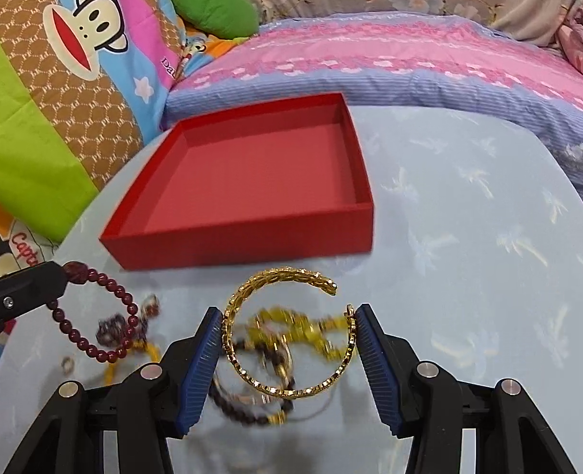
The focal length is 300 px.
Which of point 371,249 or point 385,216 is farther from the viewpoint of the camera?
point 385,216

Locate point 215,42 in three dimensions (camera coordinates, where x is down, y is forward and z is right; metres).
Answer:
(-0.596, 0.750, -0.231)

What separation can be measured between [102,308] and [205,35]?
0.89 metres

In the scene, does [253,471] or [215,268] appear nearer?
[253,471]

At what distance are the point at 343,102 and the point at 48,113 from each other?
43.5 centimetres

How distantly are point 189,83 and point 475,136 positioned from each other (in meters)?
0.58

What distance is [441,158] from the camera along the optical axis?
0.987ft

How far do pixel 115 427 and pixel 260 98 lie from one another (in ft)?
1.75

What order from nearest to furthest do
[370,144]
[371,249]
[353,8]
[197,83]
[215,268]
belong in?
[371,249], [215,268], [370,144], [197,83], [353,8]

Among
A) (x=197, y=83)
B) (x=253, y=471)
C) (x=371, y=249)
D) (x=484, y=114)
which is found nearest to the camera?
(x=253, y=471)

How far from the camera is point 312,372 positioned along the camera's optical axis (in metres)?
0.18

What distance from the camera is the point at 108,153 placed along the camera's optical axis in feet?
1.34

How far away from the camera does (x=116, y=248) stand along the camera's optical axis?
23.8cm

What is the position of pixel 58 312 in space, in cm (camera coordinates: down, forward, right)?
(4.0, 11.8, -12.4)

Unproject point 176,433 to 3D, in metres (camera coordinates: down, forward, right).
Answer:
(0.051, 0.061, -0.030)

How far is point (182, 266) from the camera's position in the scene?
0.25m

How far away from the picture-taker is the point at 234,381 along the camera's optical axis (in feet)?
0.60

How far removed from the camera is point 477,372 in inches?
5.93

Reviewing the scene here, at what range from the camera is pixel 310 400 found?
0.17m

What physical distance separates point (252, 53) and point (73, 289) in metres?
0.68

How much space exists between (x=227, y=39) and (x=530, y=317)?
1035 millimetres

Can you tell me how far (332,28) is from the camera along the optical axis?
765 mm

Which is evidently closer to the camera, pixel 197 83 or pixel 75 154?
pixel 75 154
